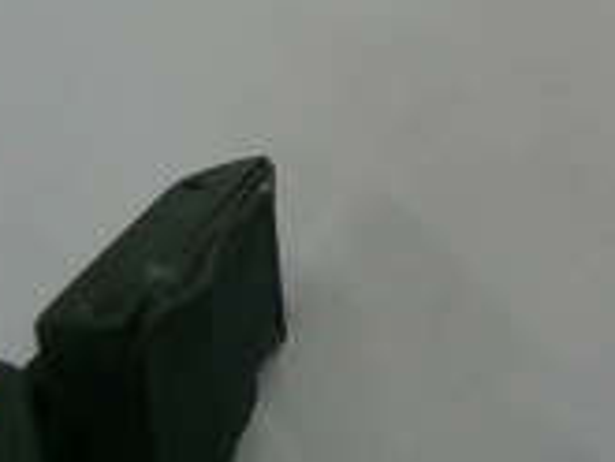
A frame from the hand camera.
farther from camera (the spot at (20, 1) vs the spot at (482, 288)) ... spot at (20, 1)
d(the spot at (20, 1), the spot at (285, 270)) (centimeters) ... 6.7
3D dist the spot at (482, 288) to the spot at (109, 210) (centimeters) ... 5.4
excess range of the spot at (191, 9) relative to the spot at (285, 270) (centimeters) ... 2.2
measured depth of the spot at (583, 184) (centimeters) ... 10.9
